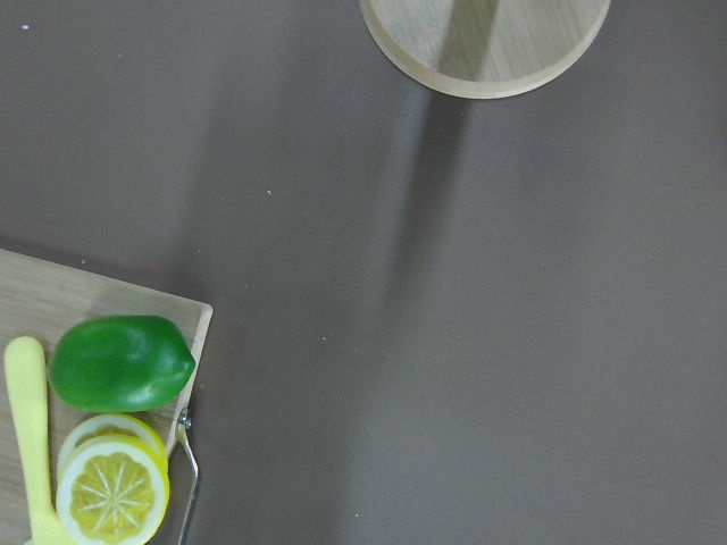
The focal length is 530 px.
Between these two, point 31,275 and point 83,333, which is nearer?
point 83,333

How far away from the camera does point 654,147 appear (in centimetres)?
29.7

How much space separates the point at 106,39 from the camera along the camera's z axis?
1.018ft

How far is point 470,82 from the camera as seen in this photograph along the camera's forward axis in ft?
0.962

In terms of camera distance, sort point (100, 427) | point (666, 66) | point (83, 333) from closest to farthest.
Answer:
point (83, 333) < point (100, 427) < point (666, 66)

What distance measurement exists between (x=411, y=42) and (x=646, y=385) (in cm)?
23.1

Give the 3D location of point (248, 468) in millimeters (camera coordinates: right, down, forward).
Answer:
(-65, 111, 295)

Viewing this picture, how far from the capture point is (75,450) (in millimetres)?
271

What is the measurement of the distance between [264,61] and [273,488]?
24.4cm

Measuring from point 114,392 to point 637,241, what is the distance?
0.284 metres

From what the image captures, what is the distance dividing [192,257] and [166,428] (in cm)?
9.5

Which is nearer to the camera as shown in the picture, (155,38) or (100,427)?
(100,427)

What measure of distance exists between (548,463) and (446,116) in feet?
0.667

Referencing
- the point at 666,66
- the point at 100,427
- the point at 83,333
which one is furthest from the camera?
the point at 666,66

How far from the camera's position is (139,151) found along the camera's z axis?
1.007 ft

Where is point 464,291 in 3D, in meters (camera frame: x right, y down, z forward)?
(0.056, 0.012, 0.296)

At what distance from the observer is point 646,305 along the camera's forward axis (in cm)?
29.3

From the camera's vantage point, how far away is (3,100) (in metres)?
0.315

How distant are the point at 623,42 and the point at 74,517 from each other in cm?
39.2

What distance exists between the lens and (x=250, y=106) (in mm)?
305

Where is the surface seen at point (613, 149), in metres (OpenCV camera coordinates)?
(0.141, -0.069, 0.298)

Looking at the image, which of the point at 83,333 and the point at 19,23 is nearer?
the point at 83,333

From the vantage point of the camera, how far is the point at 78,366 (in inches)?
9.60
